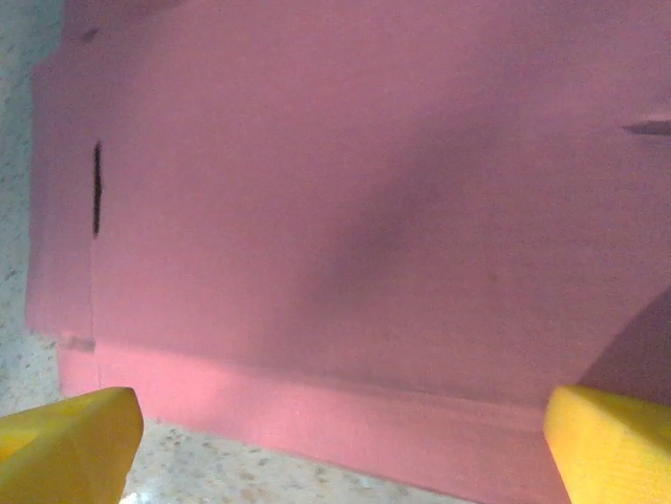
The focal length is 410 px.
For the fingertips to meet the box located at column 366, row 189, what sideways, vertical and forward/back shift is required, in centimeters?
right 0.7 cm, up 3.7 cm and forward 4.6 cm
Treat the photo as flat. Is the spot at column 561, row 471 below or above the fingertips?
below
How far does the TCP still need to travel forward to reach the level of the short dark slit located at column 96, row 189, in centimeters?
roughly 10.2 cm
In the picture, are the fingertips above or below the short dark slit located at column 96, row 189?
below
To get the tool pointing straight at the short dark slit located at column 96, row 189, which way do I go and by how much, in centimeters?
left 10.6 cm and up 2.0 cm
